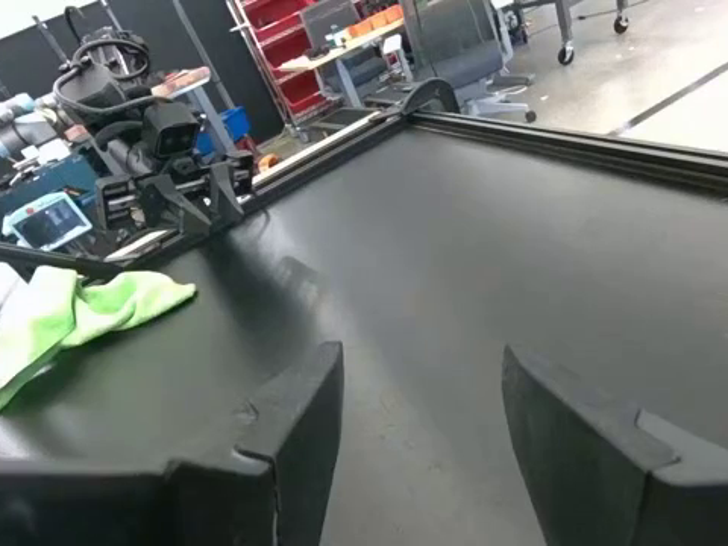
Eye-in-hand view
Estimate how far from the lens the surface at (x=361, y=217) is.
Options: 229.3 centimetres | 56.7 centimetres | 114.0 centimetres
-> 56.7 centimetres
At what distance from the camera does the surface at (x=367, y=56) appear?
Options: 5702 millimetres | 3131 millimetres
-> 3131 millimetres
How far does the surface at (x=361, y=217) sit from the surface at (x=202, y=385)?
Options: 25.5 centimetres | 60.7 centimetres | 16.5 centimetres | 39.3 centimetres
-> 25.5 centimetres
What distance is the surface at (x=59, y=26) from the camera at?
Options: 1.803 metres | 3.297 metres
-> 3.297 metres
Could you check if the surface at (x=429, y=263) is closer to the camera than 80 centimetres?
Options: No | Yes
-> Yes
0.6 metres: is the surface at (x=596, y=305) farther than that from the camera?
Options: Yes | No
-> No
